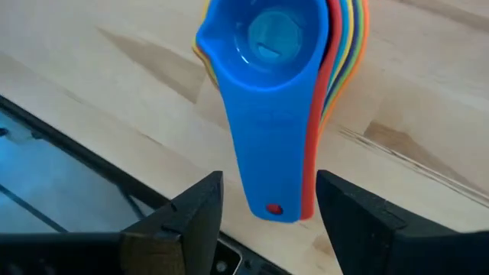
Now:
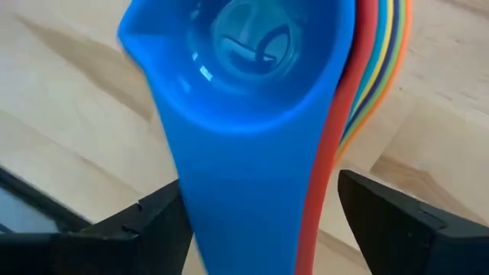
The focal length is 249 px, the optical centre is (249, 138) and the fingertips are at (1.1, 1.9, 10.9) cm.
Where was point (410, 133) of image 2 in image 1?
[393, 103]
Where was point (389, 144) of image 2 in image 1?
[377, 113]
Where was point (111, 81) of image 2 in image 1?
[168, 75]
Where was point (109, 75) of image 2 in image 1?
[167, 71]
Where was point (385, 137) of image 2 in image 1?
[373, 107]
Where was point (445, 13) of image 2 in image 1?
[413, 14]
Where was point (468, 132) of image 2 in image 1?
[437, 102]
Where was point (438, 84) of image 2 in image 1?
[411, 65]
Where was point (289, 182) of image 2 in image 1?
[298, 124]
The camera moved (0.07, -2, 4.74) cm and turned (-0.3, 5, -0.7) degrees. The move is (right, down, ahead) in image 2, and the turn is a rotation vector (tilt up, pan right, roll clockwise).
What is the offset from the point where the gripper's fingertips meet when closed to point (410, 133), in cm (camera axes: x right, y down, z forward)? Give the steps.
Match in image 1: (393, 103)
Lens distortion: small
Without the rotation = (393, 103) rotated by (0.3, -5, 0.7) degrees = (366, 105)
Shift in x = 366 - 410 = -44 px
Pixels from centre = 366 - 249 = 117 px
Depth = (focal length · move right - pixels from centre · move ahead) / shift = (249 · 0.07 - 117 · 4.74) / (-44) = (17.43 - 554.58) / (-44) = -537.15 / (-44) = 12.2 cm
Right of the camera = (x - centre x) · depth / focal length = (410 - 249) · 12.2 / 249 = 7.9 cm
Down from the camera = (y - centre y) · depth / focal length = (133 - 138) · 12.2 / 249 = -0.2 cm
From the fingertips = (right, down, depth) - fingertips = (7.9, -0.2, 12.2) - (1.1, 1.9, 10.9) = (6.8, -2.1, 1.3) cm
Would the fingertips close on that exact spot? no
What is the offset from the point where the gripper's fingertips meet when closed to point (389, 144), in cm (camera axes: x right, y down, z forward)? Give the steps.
Match in image 1: (377, 113)
Lens distortion: small
Without the rotation = (377, 113) rotated by (0.3, -5, 0.7) degrees = (351, 114)
Shift in x = 351 - 389 = -38 px
Pixels from centre = 351 - 249 = 102 px
Depth = (focal length · move right - pixels from centre · move ahead) / shift = (249 · 0.07 - 102 · 4.74) / (-38) = (17.43 - 483.48) / (-38) = -466.05 / (-38) = 12.3 cm
Right of the camera = (x - centre x) · depth / focal length = (389 - 249) · 12.3 / 249 = 6.9 cm
Down from the camera = (y - centre y) · depth / focal length = (144 - 138) · 12.3 / 249 = 0.3 cm
From the fingertips = (right, down, depth) - fingertips = (6.9, 0.3, 12.3) - (1.1, 1.9, 10.9) = (5.8, -1.6, 1.4) cm
Would the fingertips close on that exact spot? no
